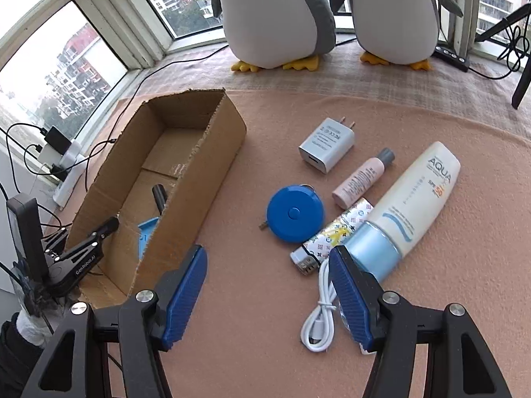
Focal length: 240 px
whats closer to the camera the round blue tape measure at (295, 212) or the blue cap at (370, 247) the blue cap
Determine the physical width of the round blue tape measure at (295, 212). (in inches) about 1.9in
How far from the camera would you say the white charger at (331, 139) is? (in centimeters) about 22.0cm
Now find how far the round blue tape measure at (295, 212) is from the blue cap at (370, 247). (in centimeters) about 7.2cm
